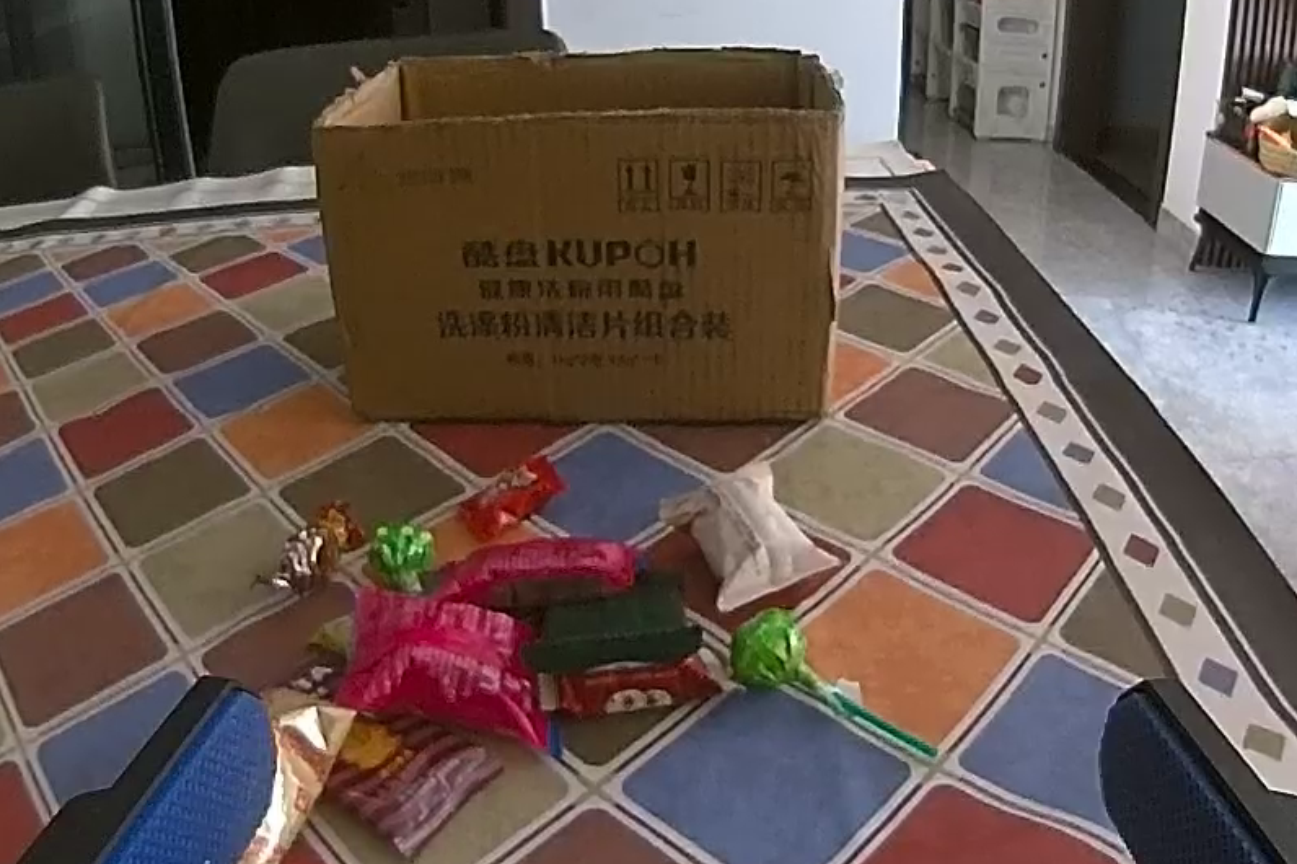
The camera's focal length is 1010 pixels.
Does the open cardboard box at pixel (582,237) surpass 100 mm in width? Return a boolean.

True

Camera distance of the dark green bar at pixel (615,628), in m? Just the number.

0.306

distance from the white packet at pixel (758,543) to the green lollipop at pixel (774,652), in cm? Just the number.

5.2

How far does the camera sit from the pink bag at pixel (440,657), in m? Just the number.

0.292

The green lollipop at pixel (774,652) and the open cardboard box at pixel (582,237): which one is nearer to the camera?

green lollipop

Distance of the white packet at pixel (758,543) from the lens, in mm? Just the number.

354

